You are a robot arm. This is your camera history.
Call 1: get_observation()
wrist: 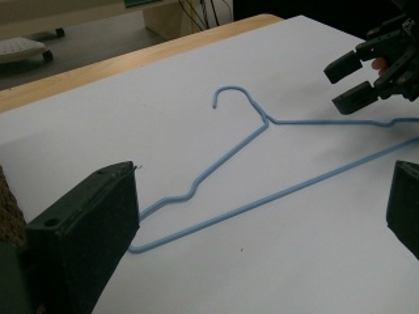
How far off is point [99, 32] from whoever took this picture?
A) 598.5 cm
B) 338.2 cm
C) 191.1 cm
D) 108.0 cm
C
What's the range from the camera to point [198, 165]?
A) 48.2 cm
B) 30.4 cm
B
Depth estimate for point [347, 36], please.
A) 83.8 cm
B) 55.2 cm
B
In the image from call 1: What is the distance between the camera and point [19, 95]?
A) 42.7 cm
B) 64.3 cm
A
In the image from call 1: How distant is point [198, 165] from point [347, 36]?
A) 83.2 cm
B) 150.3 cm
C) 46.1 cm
C
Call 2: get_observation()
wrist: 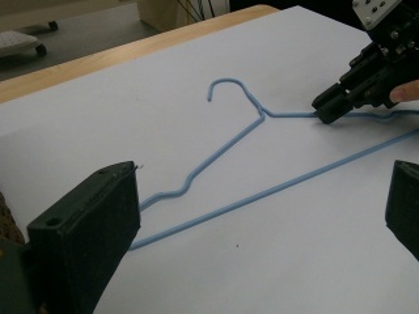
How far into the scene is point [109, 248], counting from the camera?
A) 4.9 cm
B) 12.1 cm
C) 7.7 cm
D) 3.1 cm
C
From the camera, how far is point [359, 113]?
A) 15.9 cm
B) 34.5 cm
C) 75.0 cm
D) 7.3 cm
B
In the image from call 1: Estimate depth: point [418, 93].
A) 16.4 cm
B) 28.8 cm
B
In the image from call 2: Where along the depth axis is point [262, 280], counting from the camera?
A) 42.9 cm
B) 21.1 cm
B
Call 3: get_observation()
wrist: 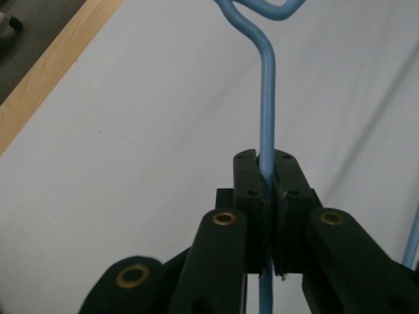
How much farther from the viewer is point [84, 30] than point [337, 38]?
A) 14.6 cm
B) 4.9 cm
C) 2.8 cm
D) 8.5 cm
A
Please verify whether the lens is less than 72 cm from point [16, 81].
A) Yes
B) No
B
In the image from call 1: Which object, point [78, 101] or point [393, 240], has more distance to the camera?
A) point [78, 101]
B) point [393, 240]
A
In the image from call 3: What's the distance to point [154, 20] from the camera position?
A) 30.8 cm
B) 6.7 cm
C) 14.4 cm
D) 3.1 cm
A
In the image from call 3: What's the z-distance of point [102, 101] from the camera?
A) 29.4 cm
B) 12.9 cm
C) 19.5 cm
A
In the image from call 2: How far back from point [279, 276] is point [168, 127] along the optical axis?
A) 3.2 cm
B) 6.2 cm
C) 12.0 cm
C
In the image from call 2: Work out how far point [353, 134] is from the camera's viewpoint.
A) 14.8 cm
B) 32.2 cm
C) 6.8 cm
B
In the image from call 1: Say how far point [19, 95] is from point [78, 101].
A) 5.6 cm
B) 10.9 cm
B
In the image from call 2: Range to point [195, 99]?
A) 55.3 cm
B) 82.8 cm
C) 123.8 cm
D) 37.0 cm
D
